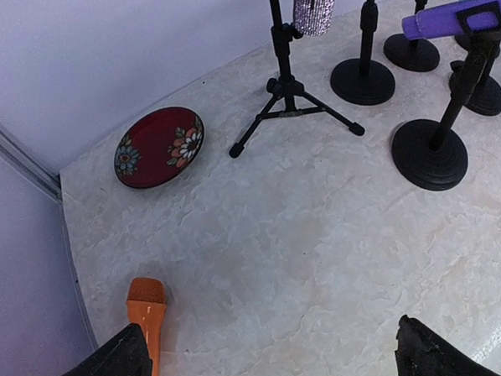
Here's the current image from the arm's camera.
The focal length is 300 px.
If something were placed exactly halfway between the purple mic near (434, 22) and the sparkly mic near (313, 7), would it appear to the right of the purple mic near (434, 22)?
no
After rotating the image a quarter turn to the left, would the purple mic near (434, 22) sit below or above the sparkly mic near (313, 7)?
above
